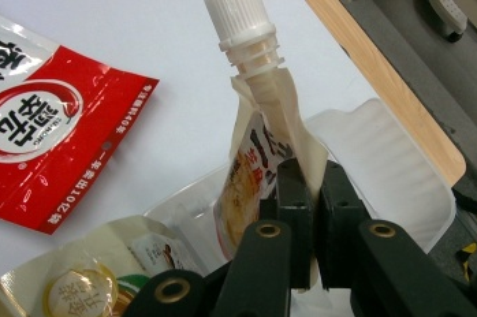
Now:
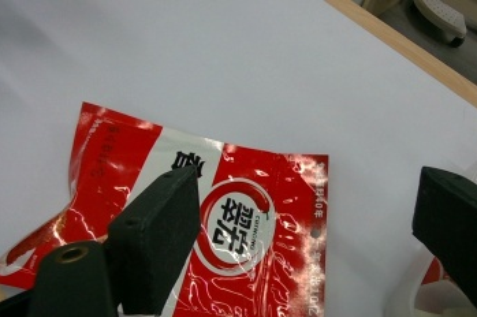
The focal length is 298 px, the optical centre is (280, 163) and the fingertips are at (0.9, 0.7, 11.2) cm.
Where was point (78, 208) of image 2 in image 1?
out of view
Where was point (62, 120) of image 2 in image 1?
out of view
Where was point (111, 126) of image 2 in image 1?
out of view
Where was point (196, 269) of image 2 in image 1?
out of view
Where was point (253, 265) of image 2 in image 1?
[29, 158]
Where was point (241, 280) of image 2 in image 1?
[6, 168]
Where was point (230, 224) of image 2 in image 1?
[23, 118]
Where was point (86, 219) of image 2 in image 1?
out of view
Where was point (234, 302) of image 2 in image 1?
out of view
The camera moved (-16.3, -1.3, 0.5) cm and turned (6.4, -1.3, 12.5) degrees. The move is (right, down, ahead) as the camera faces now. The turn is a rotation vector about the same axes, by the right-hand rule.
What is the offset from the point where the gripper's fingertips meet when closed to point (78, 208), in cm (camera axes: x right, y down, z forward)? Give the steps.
Same point in image 1: out of view, so can't triangulate
Depth ~ 20.4 cm
Right of the camera ~ -14.0 cm
Down from the camera ~ 3.1 cm
From the fingertips = (right, down, depth) - fingertips = (-14.0, 3.1, 20.4) - (0.9, 0.7, 11.2) = (-14.9, 2.4, 9.2) cm
Between the fingers? no
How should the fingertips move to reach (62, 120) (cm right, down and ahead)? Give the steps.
Same point in image 1: out of view, so can't triangulate
Depth ~ 26.2 cm
Right of the camera ~ -19.5 cm
Down from the camera ~ -3.8 cm
From the fingertips = (right, down, depth) - fingertips = (-19.5, -3.8, 26.2) - (0.9, 0.7, 11.2) = (-20.4, -4.5, 15.0) cm
Between the fingers? no
